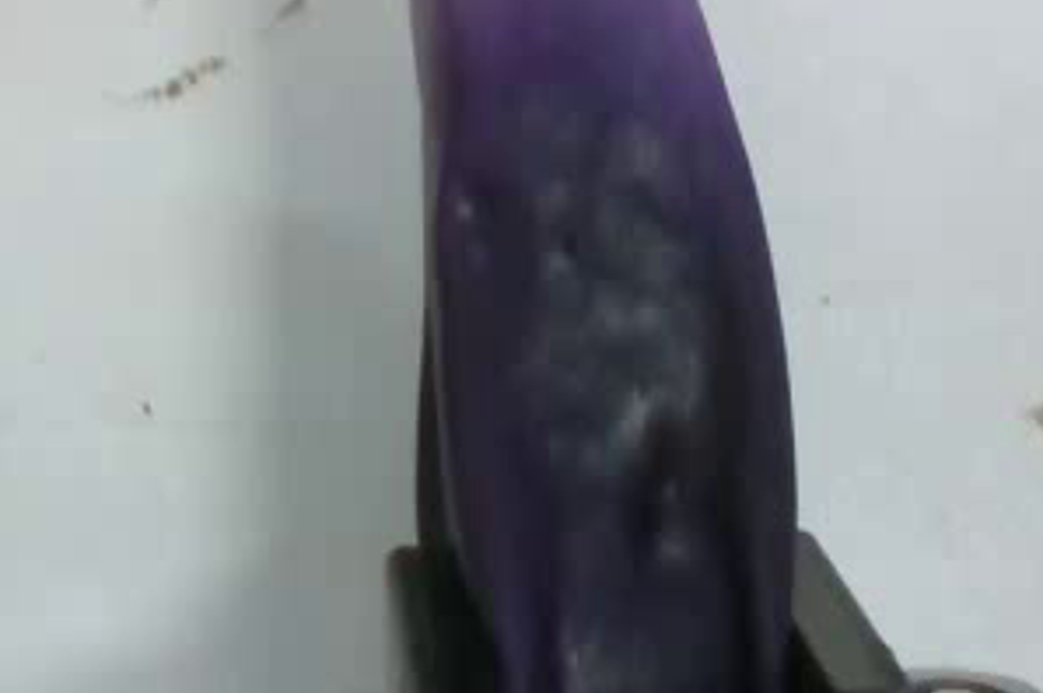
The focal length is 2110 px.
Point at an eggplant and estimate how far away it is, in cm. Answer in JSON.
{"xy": [603, 351], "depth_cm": 16.4}
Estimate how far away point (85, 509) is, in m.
0.22
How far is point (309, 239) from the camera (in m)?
0.23
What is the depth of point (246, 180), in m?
0.23
